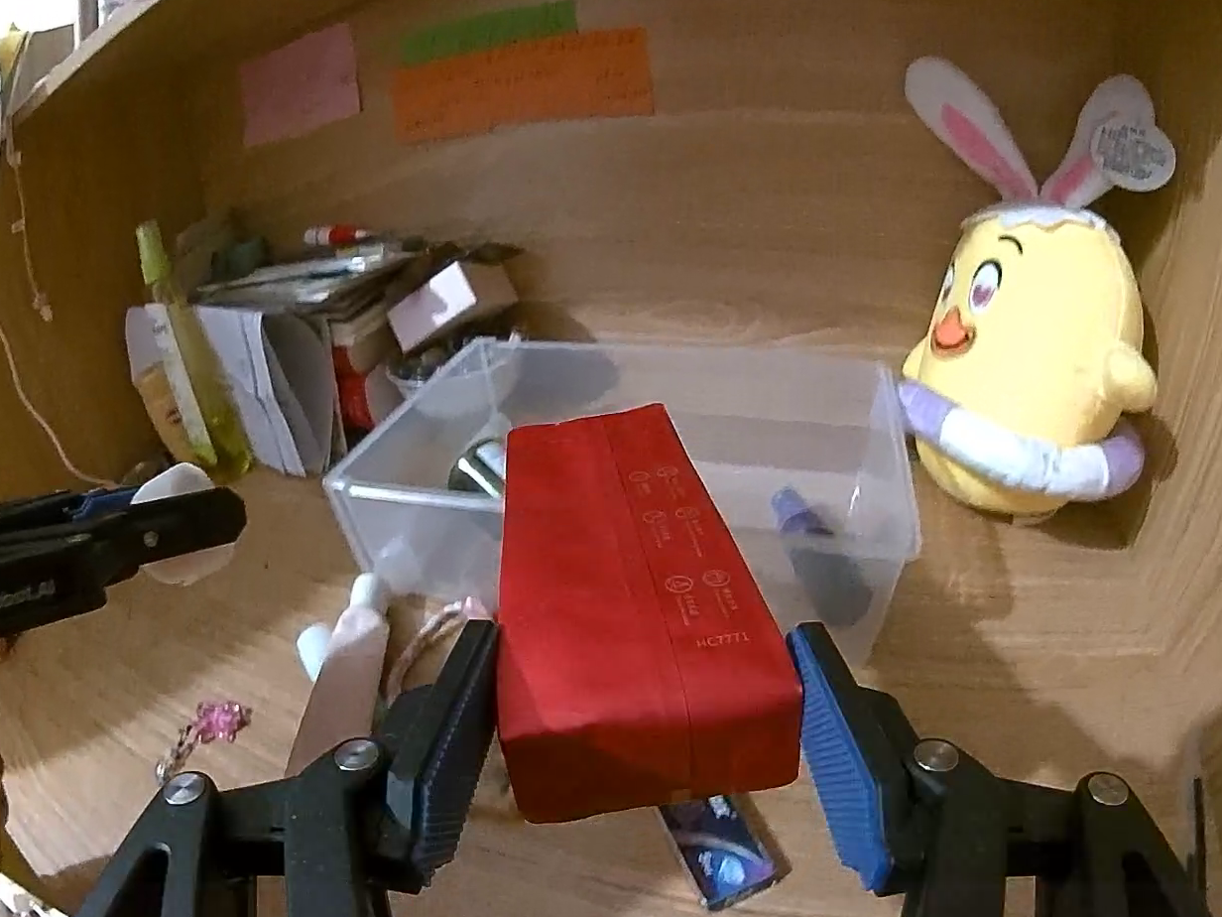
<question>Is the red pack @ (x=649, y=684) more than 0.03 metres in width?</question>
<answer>Yes</answer>
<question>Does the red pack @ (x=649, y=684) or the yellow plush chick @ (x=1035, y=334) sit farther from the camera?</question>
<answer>The yellow plush chick</answer>
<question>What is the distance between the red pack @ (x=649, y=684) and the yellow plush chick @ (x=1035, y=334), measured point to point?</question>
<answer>25.8 centimetres</answer>
